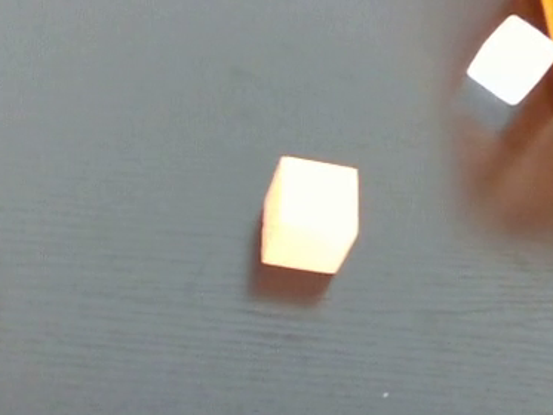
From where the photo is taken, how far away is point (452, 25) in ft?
1.909

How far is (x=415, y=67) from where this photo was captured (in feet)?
1.800

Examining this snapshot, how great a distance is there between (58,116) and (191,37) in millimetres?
99

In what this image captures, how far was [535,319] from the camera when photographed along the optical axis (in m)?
0.453

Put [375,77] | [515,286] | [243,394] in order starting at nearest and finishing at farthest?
1. [243,394]
2. [515,286]
3. [375,77]

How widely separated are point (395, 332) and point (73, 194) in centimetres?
16.9

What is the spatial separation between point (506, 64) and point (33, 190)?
288 mm

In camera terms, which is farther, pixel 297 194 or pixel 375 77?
pixel 375 77

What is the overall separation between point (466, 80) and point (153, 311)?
258mm

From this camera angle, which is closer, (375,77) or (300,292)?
(300,292)

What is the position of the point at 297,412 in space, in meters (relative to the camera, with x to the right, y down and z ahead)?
(0.009, 0.091, 0.392)

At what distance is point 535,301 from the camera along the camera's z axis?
460 millimetres

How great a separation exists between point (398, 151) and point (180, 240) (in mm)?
143

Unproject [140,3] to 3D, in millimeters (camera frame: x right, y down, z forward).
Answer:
(-79, -118, 528)

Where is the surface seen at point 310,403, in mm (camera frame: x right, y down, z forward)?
(15, 88, 396)

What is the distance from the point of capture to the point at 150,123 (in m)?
0.474

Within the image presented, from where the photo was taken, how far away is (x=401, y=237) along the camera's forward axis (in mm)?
466

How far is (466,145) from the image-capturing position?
518 mm

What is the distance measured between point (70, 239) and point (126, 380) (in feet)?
0.251

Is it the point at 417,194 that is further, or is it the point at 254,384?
the point at 417,194

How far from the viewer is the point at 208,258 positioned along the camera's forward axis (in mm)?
430

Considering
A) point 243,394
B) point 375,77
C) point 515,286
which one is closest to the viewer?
point 243,394

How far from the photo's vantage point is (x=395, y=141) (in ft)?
1.664
